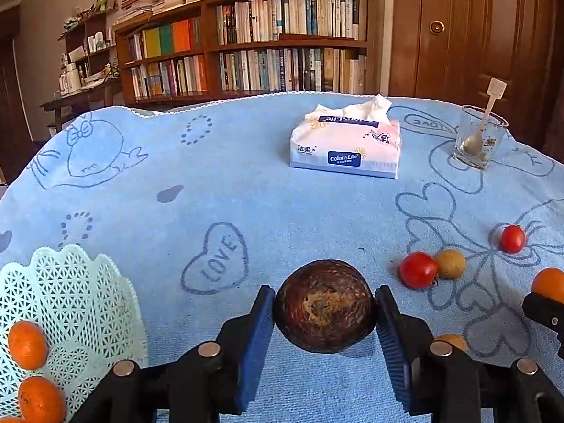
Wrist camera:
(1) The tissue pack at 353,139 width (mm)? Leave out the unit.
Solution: 122
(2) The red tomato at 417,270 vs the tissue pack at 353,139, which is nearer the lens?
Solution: red tomato
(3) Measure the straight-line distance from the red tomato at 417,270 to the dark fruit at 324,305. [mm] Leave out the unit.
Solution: 125
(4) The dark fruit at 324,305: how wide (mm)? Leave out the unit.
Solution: 40
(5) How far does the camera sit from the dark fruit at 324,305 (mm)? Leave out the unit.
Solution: 109
